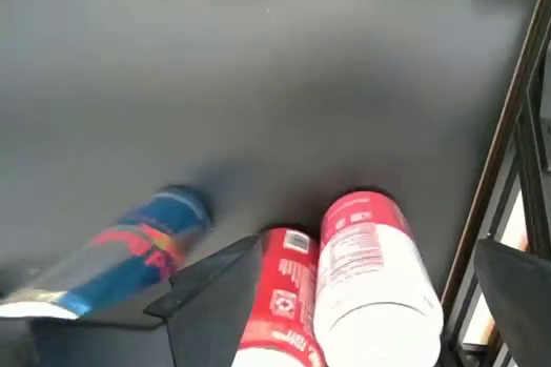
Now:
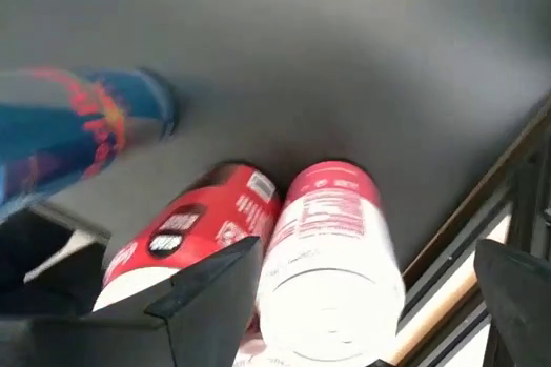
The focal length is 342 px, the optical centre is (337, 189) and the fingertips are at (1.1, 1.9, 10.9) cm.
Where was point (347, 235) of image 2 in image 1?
[368, 270]
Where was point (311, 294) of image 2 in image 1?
[358, 330]
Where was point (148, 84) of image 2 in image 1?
[179, 199]
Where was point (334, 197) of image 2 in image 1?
[352, 235]
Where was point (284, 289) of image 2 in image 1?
[335, 333]
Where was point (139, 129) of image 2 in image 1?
[185, 240]
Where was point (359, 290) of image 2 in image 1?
[394, 318]
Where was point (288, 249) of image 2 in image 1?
[327, 298]
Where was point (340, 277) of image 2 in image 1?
[375, 310]
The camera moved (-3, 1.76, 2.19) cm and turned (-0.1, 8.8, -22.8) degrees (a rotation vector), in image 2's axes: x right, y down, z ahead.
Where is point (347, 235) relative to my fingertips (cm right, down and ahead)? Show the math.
Same point in image 1: (368, 270)
Lens distortion: small
With the camera's turn undone = (368, 270) rotated by (0.1, -8.8, 22.8) degrees = (283, 265)
Disparity in x = 283 − 347 = -64 px
Pixels from centre = 283 − 337 = -54 px
Depth = (focal length × move right − pixels from centre × move ahead) / disparity = (342 × (-3) − (-54) × 2.19) / (-64) = (-1026 − (-118.26)) / (-64) = -907.74 / (-64) = 14.2 cm
Right of the camera = (x − centre x) × depth / focal length = (347 − 337) × 14.2 / 342 = 0.4 cm
Down from the camera = (y − centre y) × depth / focal length = (235 − 189) × 14.2 / 342 = 1.9 cm
From the fingertips = (right, down, depth) − fingertips = (0.4, 1.9, 14.2) − (1.1, 1.9, 10.9) = (-0.7, 0.0, 3.3) cm
Between the fingers? no
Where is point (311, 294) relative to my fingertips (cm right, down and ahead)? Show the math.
Same point in image 1: (358, 330)
Lens distortion: small
With the camera's turn undone = (358, 330) rotated by (0.1, -8.8, 22.8) degrees = (250, 318)
Disparity in x = 250 − 311 = -61 px
Pixels from centre = 250 − 337 = -87 px
Depth = (focal length × move right − pixels from centre × move ahead) / disparity = (342 × (-3) − (-87) × 2.19) / (-61) = (-1026 − (-190.53)) / (-61) = -835.47 / (-61) = 13.7 cm
Right of the camera = (x − centre x) × depth / focal length = (311 − 337) × 13.7 / 342 = -1.0 cm
Down from the camera = (y − centre y) × depth / focal length = (294 − 189) × 13.7 / 342 = 4.2 cm
From the fingertips = (right, down, depth) − fingertips = (-1.0, 4.2, 13.7) − (1.1, 1.9, 10.9) = (-2.1, 2.3, 2.8) cm
Between the fingers? no
